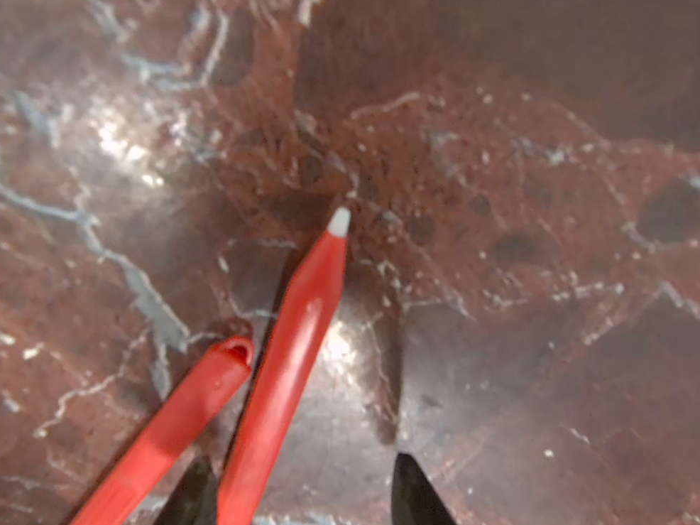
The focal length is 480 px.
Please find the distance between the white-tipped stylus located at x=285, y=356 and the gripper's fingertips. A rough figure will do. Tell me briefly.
The gap is 0.03 m.
